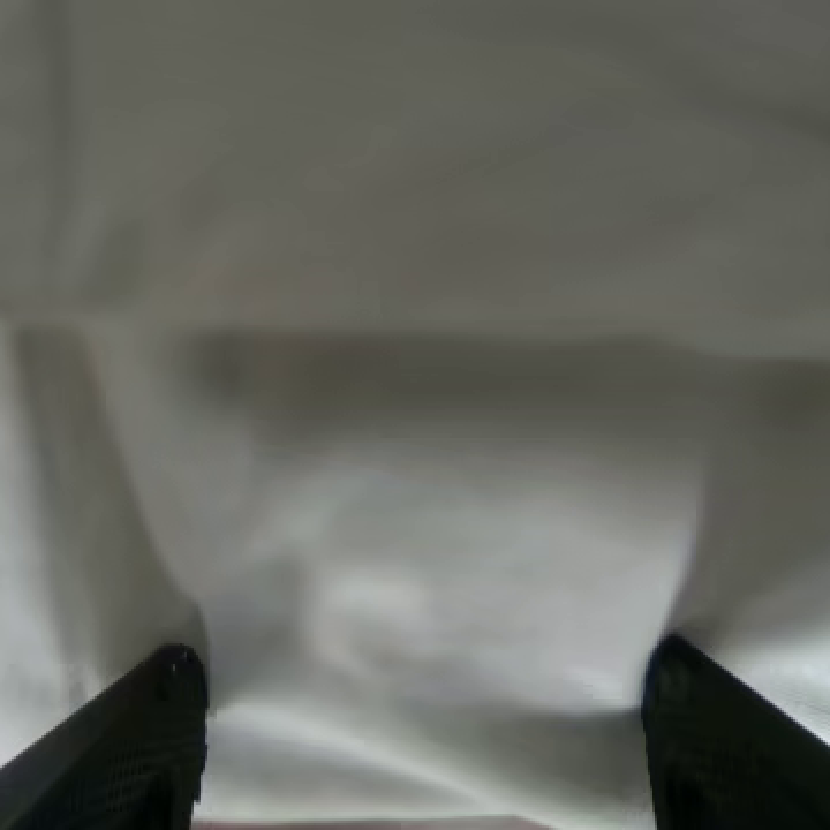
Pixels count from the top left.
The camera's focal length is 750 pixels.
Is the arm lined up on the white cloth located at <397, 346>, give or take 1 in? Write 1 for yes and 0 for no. 0
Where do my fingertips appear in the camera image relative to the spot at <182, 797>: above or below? above
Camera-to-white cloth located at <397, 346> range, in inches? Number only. 3.2
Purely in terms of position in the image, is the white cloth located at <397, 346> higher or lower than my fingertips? higher
